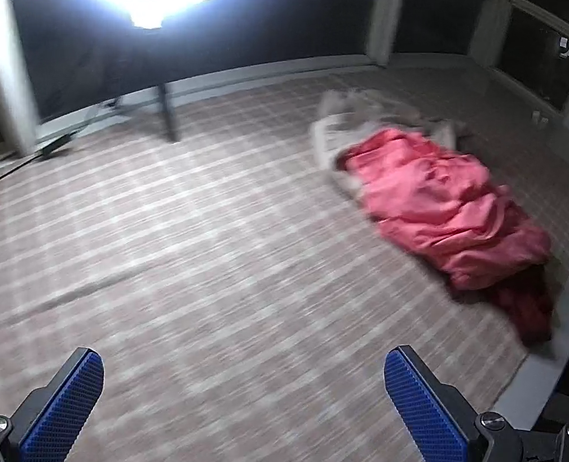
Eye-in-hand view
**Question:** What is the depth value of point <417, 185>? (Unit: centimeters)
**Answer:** 40.3 centimeters

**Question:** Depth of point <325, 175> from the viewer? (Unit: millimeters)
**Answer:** 496 millimeters

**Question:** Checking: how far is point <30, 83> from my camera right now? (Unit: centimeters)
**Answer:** 45.9 centimeters

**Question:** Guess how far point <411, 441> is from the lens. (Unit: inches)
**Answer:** 10.4 inches

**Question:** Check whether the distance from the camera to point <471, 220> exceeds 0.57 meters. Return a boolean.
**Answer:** false

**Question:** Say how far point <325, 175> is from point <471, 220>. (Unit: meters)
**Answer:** 0.215 meters

